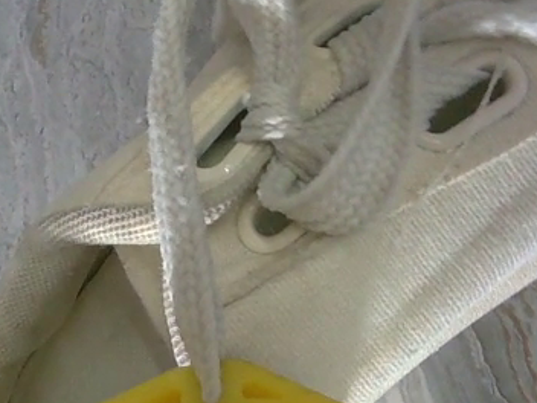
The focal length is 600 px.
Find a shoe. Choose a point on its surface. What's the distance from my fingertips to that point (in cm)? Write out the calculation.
Where the fingertips would meet: at (211, 395), depth: about 9.3 cm
Shoe: at (513, 138), depth: about 9.8 cm
Forward = object depth - fingertip depth = 9.8 - 9.3 = 0.5 cm
Right of the fingertips: about 5.0 cm
Down from the fingertips: about -4.1 cm
Distance = sqrt(forward^2 + right^2 + down^2) = sqrt(0.5^2 + 5.0^2 + (-4.1)^2) = 6.5 cm
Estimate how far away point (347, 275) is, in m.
0.096
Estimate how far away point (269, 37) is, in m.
0.094
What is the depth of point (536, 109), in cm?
10.0
